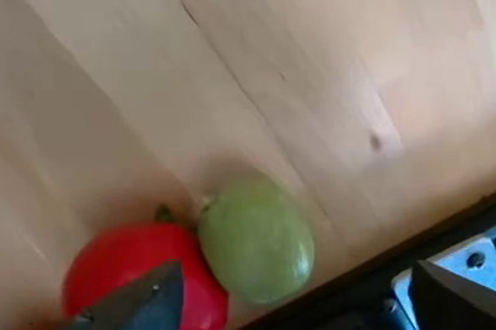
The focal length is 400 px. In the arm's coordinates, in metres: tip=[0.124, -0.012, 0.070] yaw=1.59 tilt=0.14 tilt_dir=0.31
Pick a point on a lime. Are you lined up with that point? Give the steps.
Lime: pixel (258, 241)
Where the gripper would land: (288, 187)
Gap right in the picture ~ -0.012 m
Gap up in the picture ~ -0.013 m
Picture right, in the arm's axes = (cos(yaw), sin(yaw)) = (cos(1.59), sin(1.59)) = (-0.019, 1.000)
Picture up, in the arm's axes = (-sin(yaw), cos(yaw)) = (-1.000, -0.019)
Move = gap right * picture right + gap up * picture up = -0.012 * (-0.019, 1.000) + (-0.013) * (-1.000, -0.019) = (0.013, -0.012) m
Goal = tip + move = (0.124, -0.012) + (0.013, -0.012) = (0.137, -0.024) m
Distance to move = sqrt(0.013**2 + (-0.012)**2) = 0.018 m
Lined up (within 0.02 m)? 0.018 < 0.02, so yes
